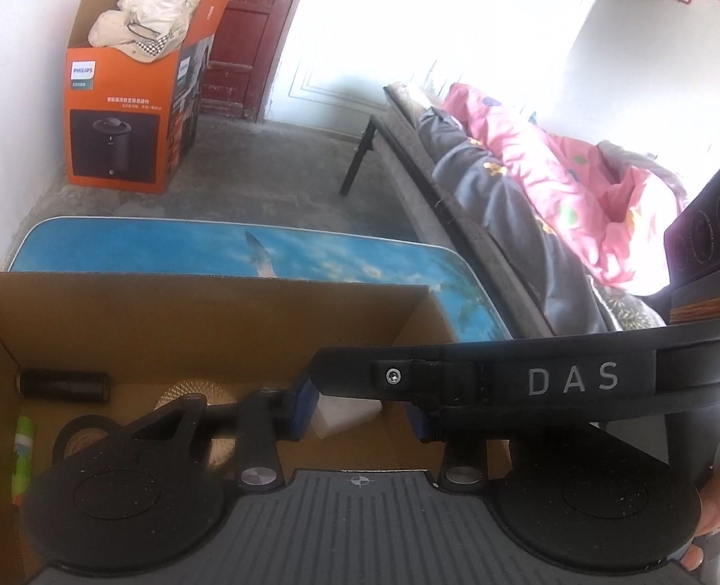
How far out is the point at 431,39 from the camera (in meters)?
1.473

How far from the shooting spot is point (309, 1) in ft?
3.992

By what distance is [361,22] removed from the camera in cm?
135.2

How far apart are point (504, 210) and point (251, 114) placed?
1551 mm

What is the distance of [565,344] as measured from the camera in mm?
62

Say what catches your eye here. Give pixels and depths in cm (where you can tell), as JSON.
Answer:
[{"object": "tape roll", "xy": [83, 441]}, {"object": "gold disc", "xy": [193, 387]}, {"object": "dark spool", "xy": [62, 383]}, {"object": "cardboard box", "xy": [185, 313], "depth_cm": 17.6}, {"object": "orange carton", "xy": [125, 114], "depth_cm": 77.9}, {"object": "white block", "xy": [346, 413], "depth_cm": 23.6}]

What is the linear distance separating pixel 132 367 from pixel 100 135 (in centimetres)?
107.0

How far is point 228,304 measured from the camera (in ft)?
0.597

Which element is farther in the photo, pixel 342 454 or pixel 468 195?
pixel 468 195

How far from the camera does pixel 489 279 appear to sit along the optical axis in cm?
55.6

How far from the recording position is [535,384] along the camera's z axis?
0.212 feet

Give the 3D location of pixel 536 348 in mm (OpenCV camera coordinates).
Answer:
(37, 12, 65)

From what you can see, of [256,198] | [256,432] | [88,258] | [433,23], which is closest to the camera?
[256,432]

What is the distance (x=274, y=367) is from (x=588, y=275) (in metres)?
0.486

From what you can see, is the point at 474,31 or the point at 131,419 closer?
the point at 131,419

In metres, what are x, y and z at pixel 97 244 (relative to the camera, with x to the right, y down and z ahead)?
(-0.274, -0.051, 0.284)

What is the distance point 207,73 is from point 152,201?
889mm

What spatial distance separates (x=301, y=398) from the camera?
0.345ft
